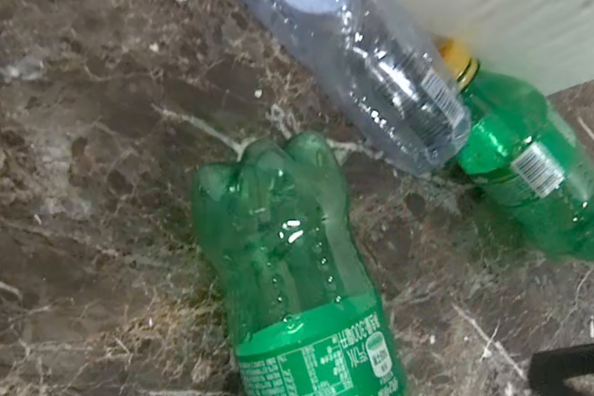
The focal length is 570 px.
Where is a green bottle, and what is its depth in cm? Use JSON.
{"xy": [305, 336], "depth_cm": 19.9}
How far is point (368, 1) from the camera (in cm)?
27.1
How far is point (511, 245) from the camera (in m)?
0.38
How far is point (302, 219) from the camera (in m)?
0.21
